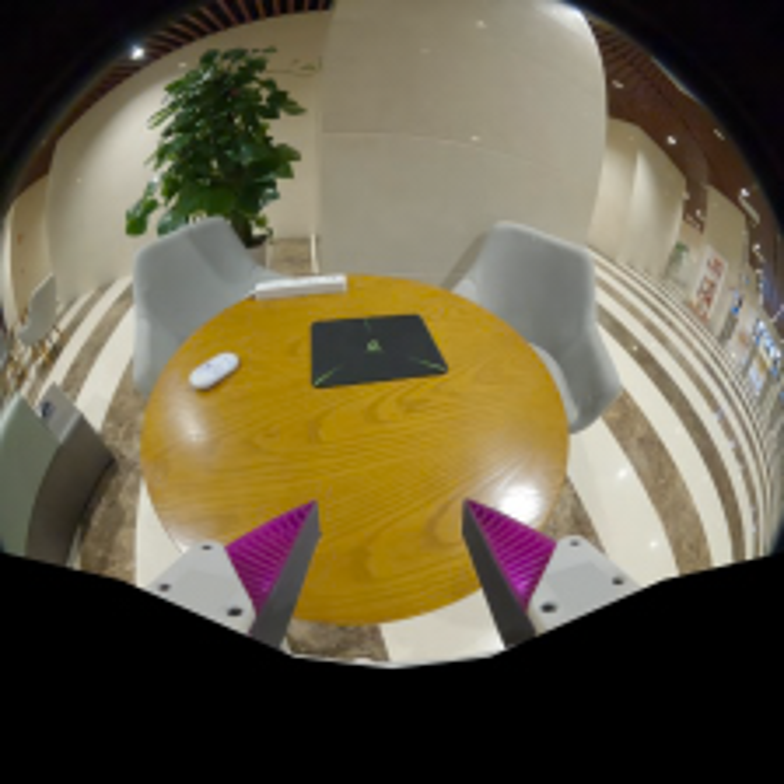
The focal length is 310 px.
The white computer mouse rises 0.02 meters from the work surface.
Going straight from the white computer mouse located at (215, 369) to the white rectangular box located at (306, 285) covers 0.34 meters.
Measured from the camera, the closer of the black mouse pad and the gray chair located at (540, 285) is the black mouse pad.
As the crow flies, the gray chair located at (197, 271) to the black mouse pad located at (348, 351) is 0.96 meters.
